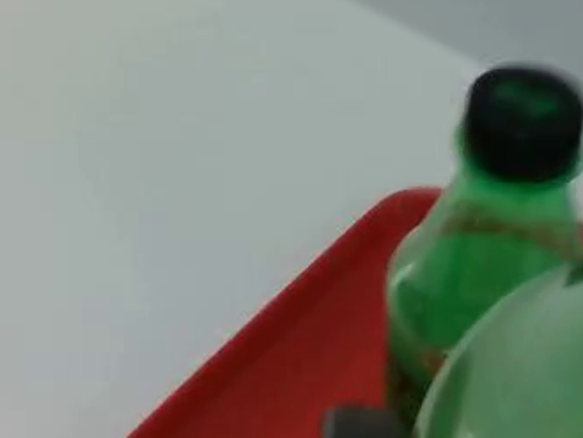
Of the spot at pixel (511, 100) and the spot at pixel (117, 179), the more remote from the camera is the spot at pixel (117, 179).
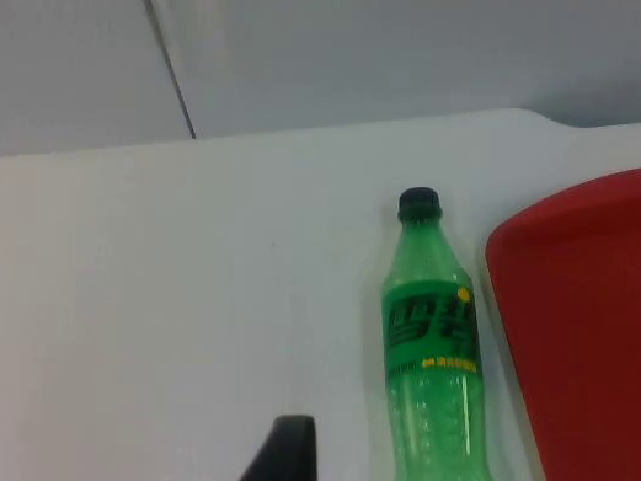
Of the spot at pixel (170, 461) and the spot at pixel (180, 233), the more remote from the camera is the spot at pixel (180, 233).
